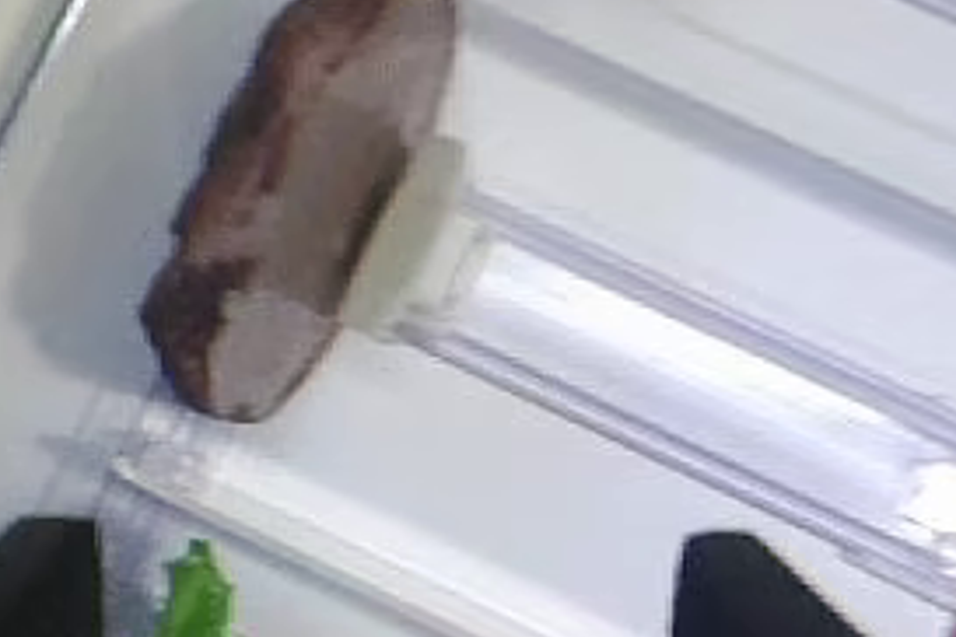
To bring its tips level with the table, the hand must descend 23.4 cm.
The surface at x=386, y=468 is 0.0 cm above the table.
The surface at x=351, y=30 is 8.4 cm above the table.
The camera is 35.8 cm above the table.
